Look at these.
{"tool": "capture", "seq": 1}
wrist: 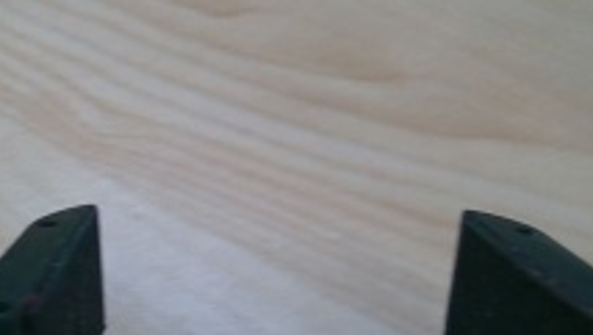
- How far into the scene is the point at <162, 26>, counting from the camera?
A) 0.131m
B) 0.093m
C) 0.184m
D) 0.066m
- C) 0.184m
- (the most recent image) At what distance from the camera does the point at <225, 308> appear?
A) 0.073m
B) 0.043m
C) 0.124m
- C) 0.124m
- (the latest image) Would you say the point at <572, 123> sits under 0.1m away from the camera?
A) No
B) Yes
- A) No
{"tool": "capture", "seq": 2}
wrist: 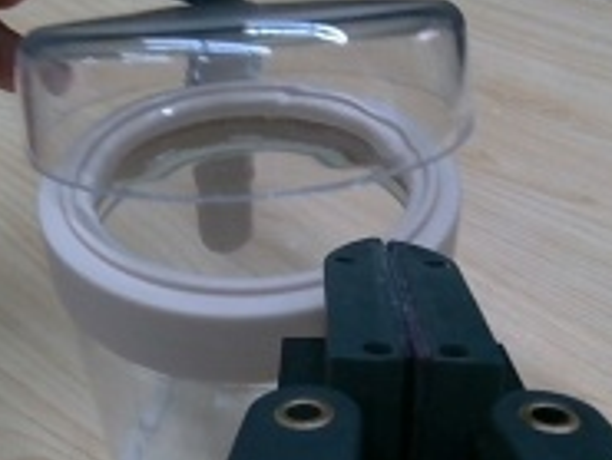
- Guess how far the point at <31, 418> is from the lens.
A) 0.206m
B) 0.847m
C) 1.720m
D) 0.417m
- A) 0.206m
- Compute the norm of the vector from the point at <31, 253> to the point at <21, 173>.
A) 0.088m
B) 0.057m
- B) 0.057m
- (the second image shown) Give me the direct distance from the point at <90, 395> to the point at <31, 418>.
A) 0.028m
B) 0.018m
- B) 0.018m
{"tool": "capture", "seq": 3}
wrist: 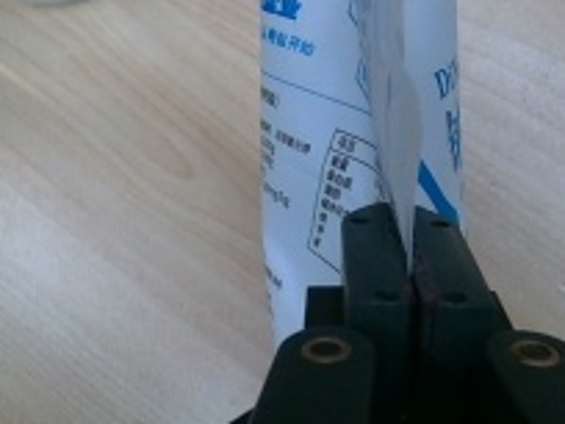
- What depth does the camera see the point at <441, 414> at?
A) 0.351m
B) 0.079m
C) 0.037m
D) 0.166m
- B) 0.079m
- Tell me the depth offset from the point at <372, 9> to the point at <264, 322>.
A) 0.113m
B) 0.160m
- A) 0.113m
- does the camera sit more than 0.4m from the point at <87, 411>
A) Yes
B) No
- B) No
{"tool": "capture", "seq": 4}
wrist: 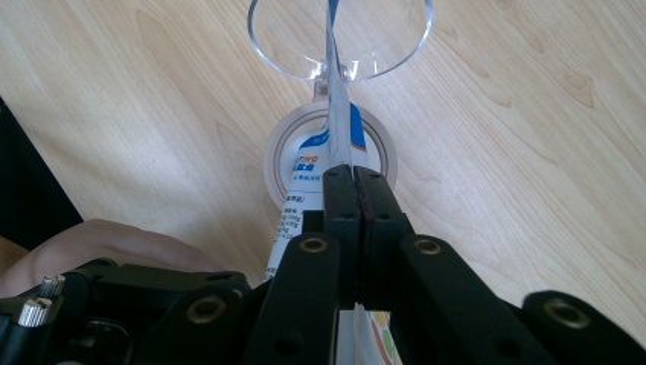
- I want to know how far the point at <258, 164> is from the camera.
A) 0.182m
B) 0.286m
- B) 0.286m
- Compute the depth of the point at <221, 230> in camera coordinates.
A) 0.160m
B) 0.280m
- B) 0.280m
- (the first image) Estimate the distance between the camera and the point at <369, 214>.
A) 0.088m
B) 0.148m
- B) 0.148m
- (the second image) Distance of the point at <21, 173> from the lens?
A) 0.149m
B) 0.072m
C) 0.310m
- C) 0.310m
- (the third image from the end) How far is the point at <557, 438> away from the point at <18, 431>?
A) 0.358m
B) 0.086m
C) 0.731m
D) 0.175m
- D) 0.175m
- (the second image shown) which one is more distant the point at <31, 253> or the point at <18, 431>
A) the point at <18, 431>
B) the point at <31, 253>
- B) the point at <31, 253>
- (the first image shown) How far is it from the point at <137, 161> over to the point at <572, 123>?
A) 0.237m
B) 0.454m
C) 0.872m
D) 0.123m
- D) 0.123m
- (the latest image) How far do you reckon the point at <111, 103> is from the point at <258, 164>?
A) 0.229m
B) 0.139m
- B) 0.139m
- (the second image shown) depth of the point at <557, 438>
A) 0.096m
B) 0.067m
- B) 0.067m
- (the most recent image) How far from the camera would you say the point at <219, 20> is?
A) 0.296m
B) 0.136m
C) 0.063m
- A) 0.296m
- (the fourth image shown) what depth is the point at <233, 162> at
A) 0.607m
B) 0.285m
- B) 0.285m
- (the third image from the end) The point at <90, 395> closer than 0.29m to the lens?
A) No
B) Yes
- B) Yes
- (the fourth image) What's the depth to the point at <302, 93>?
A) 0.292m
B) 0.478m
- A) 0.292m
